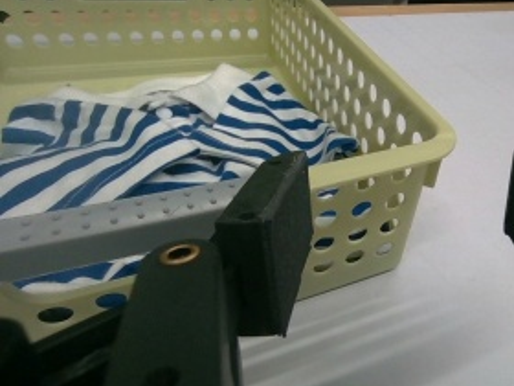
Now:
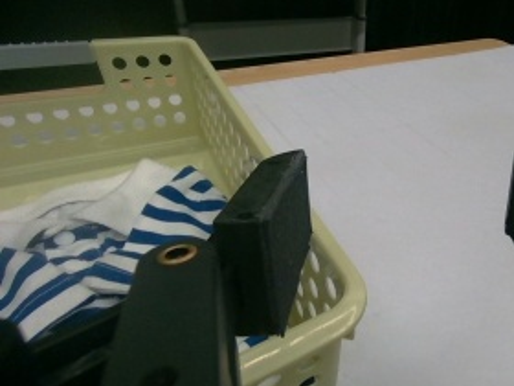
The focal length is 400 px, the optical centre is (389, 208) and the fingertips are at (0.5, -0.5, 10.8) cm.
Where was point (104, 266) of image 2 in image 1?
[202, 134]
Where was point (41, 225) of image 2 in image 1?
[145, 98]
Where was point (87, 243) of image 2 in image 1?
[181, 120]
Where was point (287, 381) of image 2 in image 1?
[374, 215]
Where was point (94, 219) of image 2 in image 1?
[189, 99]
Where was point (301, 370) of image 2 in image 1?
[388, 206]
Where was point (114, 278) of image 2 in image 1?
[210, 144]
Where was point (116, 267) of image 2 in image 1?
[212, 137]
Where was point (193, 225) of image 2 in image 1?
[271, 117]
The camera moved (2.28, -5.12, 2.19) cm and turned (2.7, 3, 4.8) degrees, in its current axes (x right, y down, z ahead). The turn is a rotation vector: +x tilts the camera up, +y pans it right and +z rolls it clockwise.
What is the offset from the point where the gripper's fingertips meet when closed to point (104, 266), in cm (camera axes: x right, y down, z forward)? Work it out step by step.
Match in image 1: (202, 134)
Lens distortion: small
Corrected for the turn = (202, 134) rotated by (-2.7, -3, -4.8) degrees = (172, 169)
Disparity in y = 169 - 266 = -97 px
Pixels from centre = 169 - 208 = -39 px
Depth = (focal length * move down - pixels from centre * move ahead) / disparity = (400 * (-5.12) - (-39) * 2.19) / (-97) = (-2048 - (-85.41)) / (-97) = -1962.59 / (-97) = 20.2 cm
Right of the camera ≈ -14.6 cm
Down from the camera ≈ 3.0 cm
From the fingertips = (right, down, depth) - fingertips = (-14.6, 3.0, 20.2) - (0.5, -0.5, 10.8) = (-15.1, 3.5, 9.4) cm
Is that point where the fingertips would close? no
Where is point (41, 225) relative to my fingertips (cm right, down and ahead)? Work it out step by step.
Match in image 1: (145, 98)
Lens distortion: small
Corrected for the turn = (145, 98) rotated by (-2.7, -3, -4.8) degrees = (110, 137)
Disparity in y = 137 - 225 = -88 px
Pixels from centre = 137 - 208 = -71 px
Depth = (focal length * move down - pixels from centre * move ahead) / disparity = (400 * (-5.12) - (-71) * 2.19) / (-88) = (-2048 - (-155.49)) / (-88) = -1892.51 / (-88) = 21.5 cm
Right of the camera ≈ -18.9 cm
Down from the camera ≈ 0.9 cm
From the fingertips = (right, down, depth) - fingertips = (-18.9, 0.9, 21.5) - (0.5, -0.5, 10.8) = (-19.4, 1.4, 10.7) cm
Is that point where the fingertips would close? no
